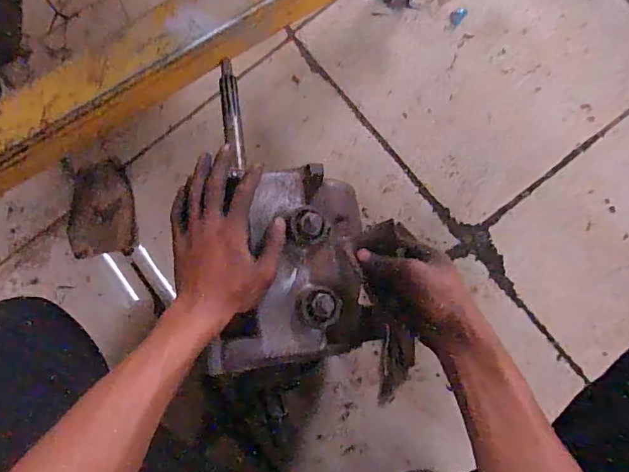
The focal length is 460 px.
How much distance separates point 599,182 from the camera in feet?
2.204

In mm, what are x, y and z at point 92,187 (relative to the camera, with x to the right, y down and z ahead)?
(-343, -75, 686)

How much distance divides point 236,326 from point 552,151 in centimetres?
51.2

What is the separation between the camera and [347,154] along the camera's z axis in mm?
687

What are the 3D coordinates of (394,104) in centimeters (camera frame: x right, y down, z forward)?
(11.7, -19.5, 69.5)

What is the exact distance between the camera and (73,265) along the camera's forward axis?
0.676 meters

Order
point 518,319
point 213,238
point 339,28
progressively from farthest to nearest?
point 339,28, point 518,319, point 213,238

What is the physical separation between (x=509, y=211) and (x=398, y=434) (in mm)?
347

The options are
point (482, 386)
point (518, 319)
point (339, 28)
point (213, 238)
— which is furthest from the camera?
point (339, 28)

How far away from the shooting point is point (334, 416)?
2.088 ft

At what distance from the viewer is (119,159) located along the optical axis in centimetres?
68.3

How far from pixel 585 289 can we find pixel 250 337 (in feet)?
1.596

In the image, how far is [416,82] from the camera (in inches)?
27.42

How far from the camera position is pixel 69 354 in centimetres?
47.9

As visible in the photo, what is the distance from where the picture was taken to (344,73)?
0.707m

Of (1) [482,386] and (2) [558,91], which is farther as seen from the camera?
(2) [558,91]

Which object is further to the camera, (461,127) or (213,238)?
(461,127)

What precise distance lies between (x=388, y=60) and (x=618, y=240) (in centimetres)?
40.5

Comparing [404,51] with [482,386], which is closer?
[482,386]

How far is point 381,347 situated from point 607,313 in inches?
12.02

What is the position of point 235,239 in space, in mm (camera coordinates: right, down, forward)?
(-76, 3, 433)

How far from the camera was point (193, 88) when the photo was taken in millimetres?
706

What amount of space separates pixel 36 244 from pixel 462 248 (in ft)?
2.092
